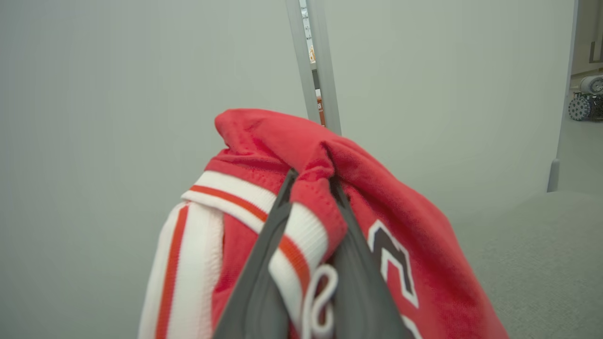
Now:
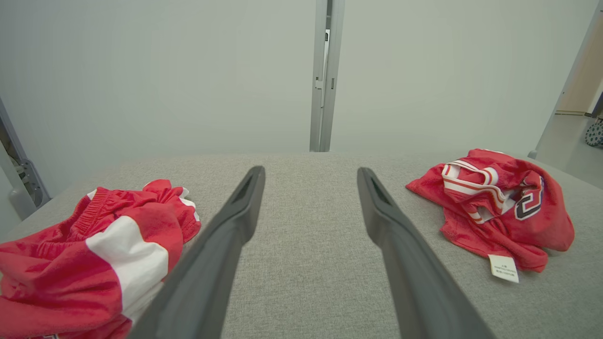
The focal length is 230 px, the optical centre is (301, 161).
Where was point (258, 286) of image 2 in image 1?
out of view
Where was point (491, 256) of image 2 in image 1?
out of view
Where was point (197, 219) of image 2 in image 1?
out of view
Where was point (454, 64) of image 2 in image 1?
[462, 95]
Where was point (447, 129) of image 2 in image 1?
[468, 162]
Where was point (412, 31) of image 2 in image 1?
[412, 73]
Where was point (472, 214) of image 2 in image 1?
out of view
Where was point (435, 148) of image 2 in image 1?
[460, 185]
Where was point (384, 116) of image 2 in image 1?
[400, 169]
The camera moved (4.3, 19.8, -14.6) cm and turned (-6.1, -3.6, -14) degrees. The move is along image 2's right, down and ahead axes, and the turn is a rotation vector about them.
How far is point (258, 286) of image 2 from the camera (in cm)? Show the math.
Same point in image 1: out of view, so can't triangulate
Depth: about 23.2 cm
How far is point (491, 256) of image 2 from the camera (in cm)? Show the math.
Same point in image 1: out of view, so can't triangulate
Depth: about 26.0 cm
